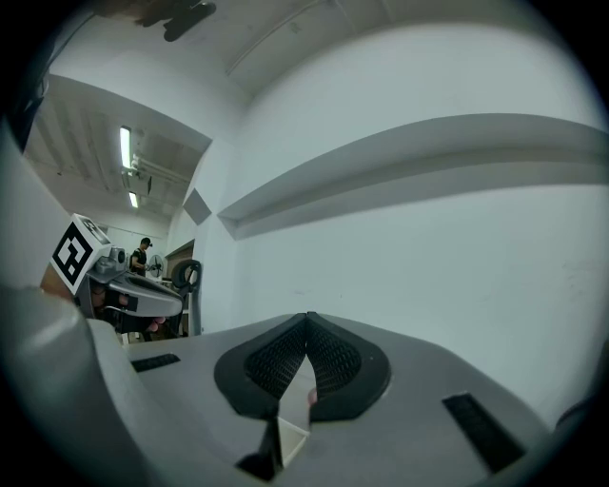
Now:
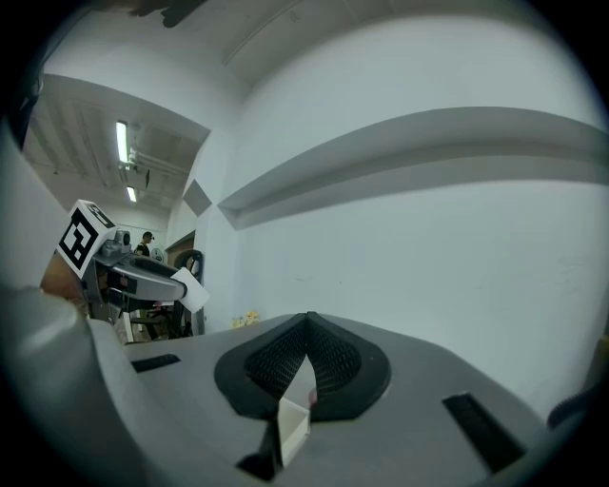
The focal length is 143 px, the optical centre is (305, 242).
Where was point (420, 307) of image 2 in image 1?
[423, 322]
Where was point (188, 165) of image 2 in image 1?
[190, 173]
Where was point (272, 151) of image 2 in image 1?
[272, 162]
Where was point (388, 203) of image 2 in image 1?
[390, 214]
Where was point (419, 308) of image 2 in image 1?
[422, 323]
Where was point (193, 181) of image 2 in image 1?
[193, 190]
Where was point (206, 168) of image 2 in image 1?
[207, 178]
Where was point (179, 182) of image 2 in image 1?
[180, 190]
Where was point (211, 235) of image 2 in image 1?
[210, 245]
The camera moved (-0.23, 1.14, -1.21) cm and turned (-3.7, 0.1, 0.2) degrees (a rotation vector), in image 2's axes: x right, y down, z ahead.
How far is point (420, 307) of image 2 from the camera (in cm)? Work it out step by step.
In image 1: (423, 322)
Lens distortion: too large to triangulate
Estimated depth: about 32.5 cm
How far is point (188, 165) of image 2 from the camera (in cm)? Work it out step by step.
In image 1: (190, 173)
Lens distortion: too large to triangulate
Estimated depth: about 232.3 cm
